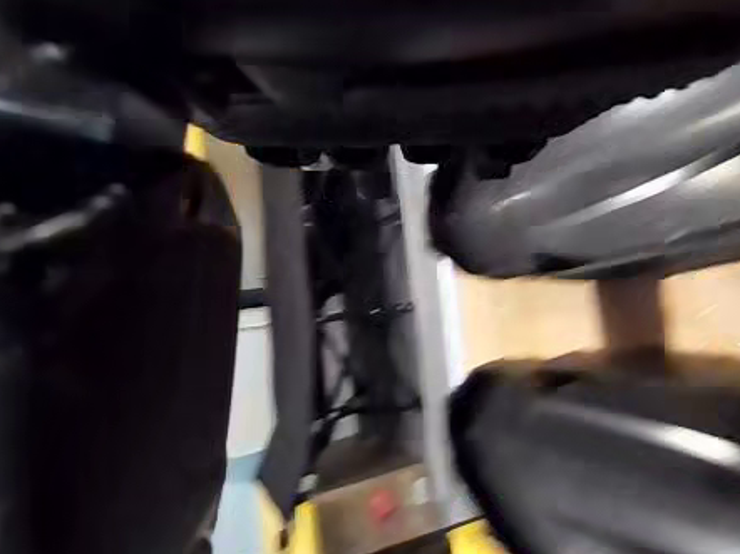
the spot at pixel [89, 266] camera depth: 46 millimetres
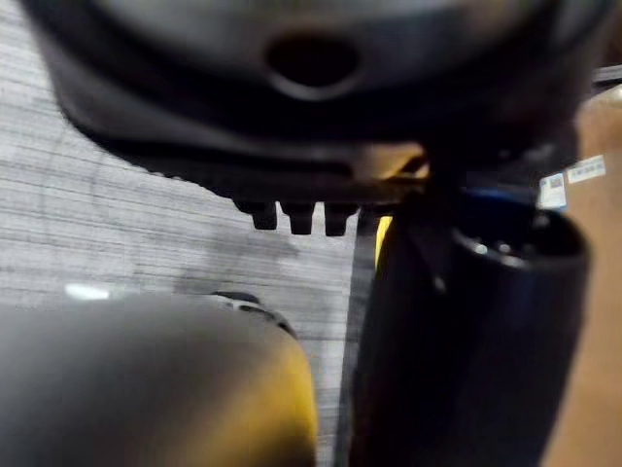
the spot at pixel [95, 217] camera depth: 487 millimetres
